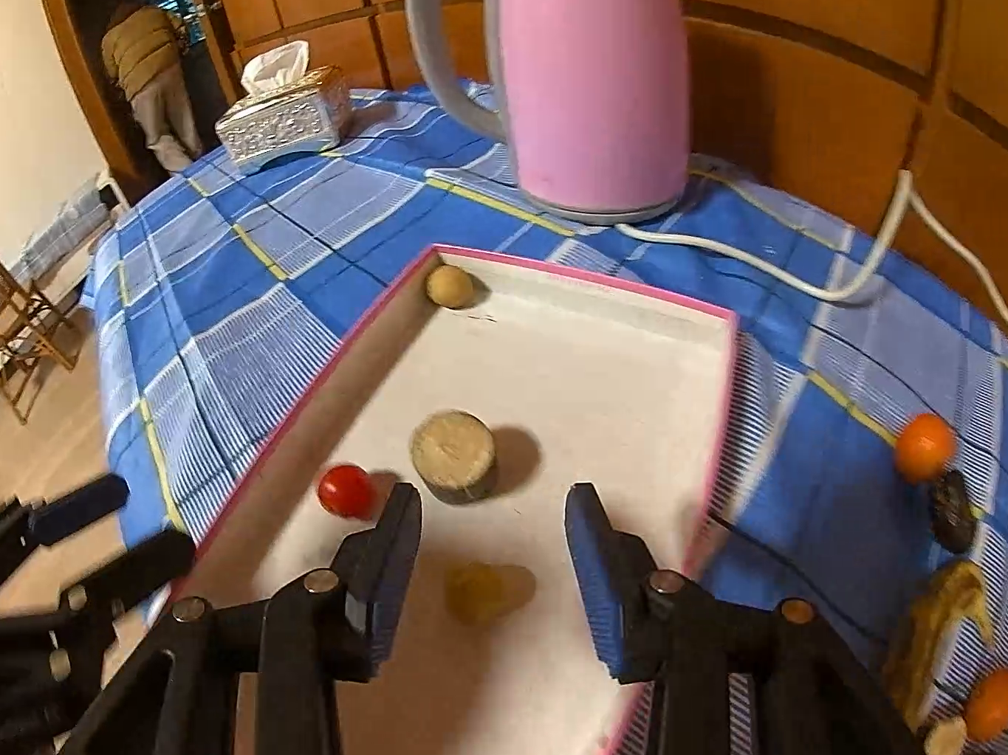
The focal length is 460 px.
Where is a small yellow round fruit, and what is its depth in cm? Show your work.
Pixel: (450, 286)
Opposite edges: (426, 287), (473, 287)
Size in pixels = 473 − 426 = 47 px
True size ≈ 2.9 cm
Depth = focal length × true size ÷ size in pixels = 460 × 2.9 ÷ 47 = 28.4 cm
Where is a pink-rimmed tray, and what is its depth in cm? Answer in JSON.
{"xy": [598, 379], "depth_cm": 23.3}
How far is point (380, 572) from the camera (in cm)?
8.2
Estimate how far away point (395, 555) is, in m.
0.092
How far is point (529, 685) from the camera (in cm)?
14.7
